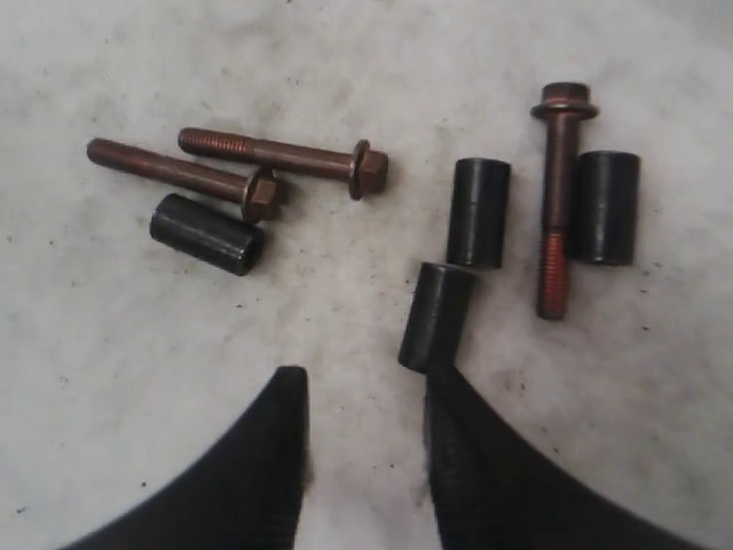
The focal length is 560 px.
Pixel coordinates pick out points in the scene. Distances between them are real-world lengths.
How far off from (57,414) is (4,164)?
9.5 cm

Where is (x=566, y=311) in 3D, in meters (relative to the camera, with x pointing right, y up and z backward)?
(0.065, -0.020, -0.183)

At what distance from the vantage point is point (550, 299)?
0.176 m

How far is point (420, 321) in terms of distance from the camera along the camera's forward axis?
6.86 inches

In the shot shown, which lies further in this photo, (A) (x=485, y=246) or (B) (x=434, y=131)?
(B) (x=434, y=131)

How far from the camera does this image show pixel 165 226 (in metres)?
0.187

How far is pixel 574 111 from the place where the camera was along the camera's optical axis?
0.567 ft

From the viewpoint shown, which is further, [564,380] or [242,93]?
[242,93]

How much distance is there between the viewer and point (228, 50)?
0.669ft

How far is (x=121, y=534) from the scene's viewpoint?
0.201 feet

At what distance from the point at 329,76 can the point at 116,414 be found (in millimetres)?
142

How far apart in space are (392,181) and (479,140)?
32mm

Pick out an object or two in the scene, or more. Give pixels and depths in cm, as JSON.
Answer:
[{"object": "loose bolt", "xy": [560, 195], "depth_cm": 17.5}, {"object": "black sleeve", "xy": [435, 315], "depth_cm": 17.3}]

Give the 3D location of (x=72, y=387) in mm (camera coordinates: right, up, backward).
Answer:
(-106, -50, -204)

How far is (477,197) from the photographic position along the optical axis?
0.173 m

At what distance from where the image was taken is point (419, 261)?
0.624 feet

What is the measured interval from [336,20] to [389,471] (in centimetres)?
15.7
